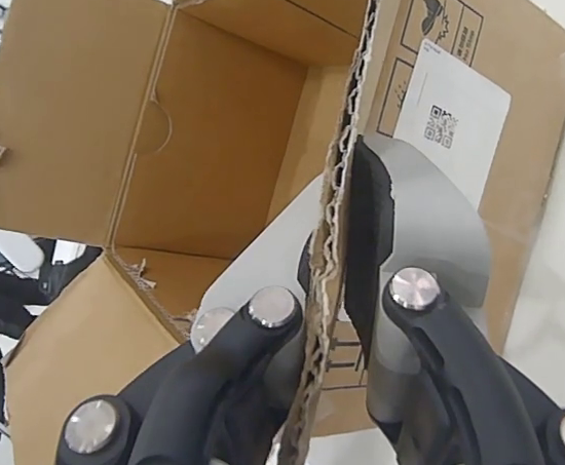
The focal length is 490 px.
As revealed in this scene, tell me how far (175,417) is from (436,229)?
0.192 ft

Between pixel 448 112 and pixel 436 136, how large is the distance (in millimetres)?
12

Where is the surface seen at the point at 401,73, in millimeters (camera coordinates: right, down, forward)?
(43, -59, 177)

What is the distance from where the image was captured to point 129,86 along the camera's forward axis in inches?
17.15

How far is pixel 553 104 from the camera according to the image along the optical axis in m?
0.256

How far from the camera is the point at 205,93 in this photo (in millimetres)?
462

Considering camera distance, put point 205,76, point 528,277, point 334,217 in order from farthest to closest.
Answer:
point 205,76
point 528,277
point 334,217

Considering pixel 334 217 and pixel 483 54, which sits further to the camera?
pixel 483 54

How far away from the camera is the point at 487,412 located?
0.230 feet

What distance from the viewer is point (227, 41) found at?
1.490ft

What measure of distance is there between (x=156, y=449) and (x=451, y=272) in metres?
0.061

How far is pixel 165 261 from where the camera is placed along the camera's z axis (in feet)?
1.555

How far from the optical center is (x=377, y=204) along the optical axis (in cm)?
11.3

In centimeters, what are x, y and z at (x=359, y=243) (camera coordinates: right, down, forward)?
(1.8, 0.3, 12.1)

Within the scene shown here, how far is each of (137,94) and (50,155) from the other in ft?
0.282

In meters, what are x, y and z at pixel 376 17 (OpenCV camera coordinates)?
(0.021, -0.050, 0.109)

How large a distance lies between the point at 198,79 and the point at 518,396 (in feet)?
1.419

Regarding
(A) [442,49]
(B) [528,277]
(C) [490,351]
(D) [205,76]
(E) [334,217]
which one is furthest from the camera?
(D) [205,76]

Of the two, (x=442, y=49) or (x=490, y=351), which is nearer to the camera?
(x=490, y=351)

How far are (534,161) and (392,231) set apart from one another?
0.201 m

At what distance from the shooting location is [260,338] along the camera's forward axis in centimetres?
8.8

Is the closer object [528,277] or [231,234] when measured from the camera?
[528,277]

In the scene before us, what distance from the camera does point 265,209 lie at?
529 millimetres
